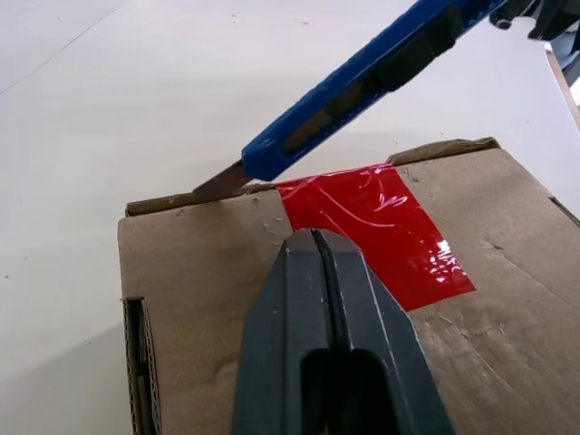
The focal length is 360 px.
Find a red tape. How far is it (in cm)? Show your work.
Location: (365, 204)
Edge pixels: (326, 174), (420, 306)
Apparent span = √((420 - 326)² + (306 - 174)²) = 162 px
True span ≈ 5.0 cm
Depth = focal length · true span / apparent span = 360 · 5.0 / 162 = 11.1 cm
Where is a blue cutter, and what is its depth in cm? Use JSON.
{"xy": [430, 27], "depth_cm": 8.8}
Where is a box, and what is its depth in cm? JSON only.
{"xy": [500, 343], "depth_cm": 8.8}
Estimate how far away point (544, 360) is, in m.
0.086
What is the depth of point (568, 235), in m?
0.111
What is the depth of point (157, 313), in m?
0.094
